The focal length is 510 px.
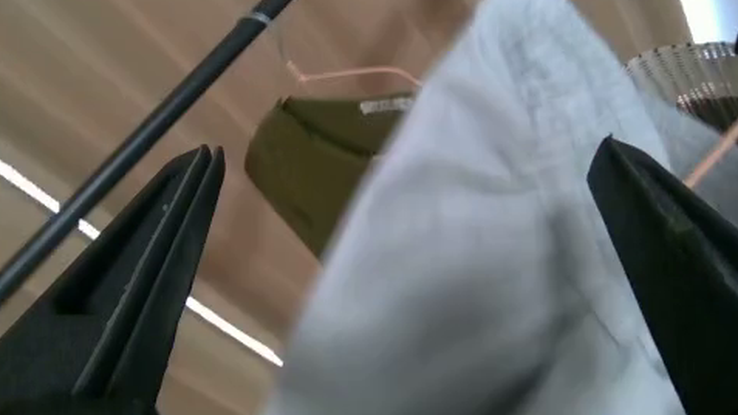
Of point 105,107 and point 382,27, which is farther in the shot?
point 382,27

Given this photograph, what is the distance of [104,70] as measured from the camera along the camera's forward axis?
655 mm

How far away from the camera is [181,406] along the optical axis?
83.7cm

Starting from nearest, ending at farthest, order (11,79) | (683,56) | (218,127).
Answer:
(11,79), (218,127), (683,56)

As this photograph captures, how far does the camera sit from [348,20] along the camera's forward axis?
33.03 inches

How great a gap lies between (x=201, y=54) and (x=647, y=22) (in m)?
1.160

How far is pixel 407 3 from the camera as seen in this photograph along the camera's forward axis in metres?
0.894

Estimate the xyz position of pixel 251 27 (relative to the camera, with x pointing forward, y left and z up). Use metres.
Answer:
(0.469, 0.113, 0.173)

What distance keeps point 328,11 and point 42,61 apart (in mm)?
423

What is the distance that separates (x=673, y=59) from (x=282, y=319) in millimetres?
947

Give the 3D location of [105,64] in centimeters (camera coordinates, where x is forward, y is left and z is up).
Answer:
(65.5, 35.2, 19.2)

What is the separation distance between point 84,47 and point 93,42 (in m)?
0.013

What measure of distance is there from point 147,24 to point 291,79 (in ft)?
0.748

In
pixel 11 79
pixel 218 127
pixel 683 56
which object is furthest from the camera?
pixel 683 56

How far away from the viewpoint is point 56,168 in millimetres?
648

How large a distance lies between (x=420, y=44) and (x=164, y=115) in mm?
606

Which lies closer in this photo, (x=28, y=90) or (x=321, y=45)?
(x=28, y=90)

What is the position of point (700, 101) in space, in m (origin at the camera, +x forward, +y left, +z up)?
(1.049, -0.707, 0.227)

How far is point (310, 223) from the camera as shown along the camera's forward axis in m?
0.745

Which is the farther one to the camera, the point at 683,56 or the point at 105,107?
the point at 683,56

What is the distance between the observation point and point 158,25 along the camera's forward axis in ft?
2.232

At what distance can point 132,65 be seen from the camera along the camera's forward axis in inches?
26.47

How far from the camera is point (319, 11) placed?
0.805 m
